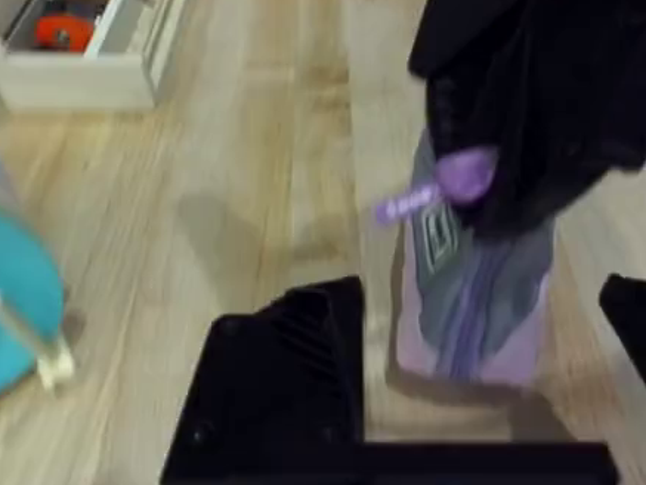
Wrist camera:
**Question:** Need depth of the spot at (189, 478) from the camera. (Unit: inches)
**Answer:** 3.7 in

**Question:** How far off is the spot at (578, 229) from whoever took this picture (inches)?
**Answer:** 14.1 in

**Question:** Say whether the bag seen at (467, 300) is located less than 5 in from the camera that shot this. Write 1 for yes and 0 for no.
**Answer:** 0

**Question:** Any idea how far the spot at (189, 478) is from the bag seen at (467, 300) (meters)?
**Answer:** 0.157 m

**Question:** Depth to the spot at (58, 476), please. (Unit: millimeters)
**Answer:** 268 mm

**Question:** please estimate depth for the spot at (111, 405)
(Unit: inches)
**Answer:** 11.4 in

